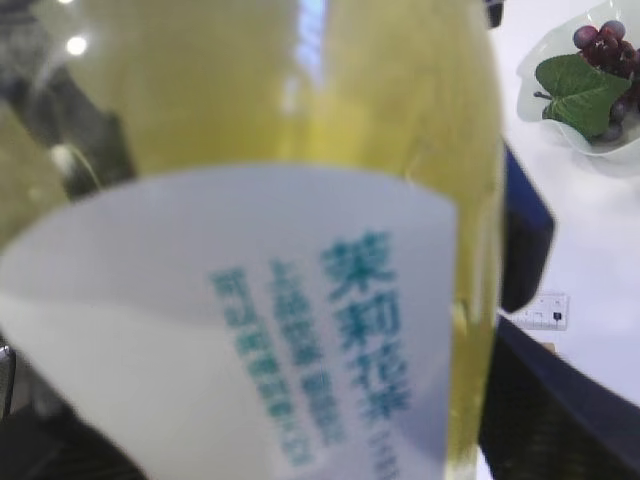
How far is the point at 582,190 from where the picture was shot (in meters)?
0.410

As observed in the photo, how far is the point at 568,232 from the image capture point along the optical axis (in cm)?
39.0

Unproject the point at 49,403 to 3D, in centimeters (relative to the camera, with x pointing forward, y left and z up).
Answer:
(7.8, 4.3, -2.9)

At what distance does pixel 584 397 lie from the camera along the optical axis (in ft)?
0.261

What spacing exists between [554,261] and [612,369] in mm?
92

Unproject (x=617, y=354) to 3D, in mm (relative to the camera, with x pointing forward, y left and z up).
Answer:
(317, -189, -85)

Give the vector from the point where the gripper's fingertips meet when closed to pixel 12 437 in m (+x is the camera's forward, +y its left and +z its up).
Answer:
(-0.052, 0.042, -0.005)

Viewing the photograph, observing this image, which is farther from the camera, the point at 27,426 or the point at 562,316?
the point at 562,316

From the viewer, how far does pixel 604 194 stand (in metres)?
0.399

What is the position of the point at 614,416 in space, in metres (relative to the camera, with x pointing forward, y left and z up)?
(0.074, -0.044, -0.029)

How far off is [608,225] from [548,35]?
0.679 ft

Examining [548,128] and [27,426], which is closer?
[27,426]

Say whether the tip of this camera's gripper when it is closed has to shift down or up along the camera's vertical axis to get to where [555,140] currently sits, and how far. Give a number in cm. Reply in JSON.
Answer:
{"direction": "up", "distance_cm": 10.1}

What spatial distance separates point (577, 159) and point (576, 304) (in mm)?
147

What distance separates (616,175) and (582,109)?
0.061 meters

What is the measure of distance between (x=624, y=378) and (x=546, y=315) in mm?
61

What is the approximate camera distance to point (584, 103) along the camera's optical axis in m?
0.402

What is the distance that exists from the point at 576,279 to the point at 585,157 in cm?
12.7

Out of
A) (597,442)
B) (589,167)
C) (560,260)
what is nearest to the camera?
(597,442)

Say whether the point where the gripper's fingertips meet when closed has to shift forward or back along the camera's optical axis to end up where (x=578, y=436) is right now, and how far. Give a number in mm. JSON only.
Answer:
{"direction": "back", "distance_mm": 49}

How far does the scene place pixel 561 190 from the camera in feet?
1.375

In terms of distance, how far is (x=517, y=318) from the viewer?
0.360 m

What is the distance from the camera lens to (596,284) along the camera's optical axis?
35.3 centimetres

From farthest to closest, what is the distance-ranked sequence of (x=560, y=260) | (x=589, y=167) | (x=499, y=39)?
(x=499, y=39)
(x=589, y=167)
(x=560, y=260)

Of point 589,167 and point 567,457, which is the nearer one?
point 567,457

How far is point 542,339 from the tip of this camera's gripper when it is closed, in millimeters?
278

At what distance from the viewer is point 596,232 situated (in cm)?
38.0
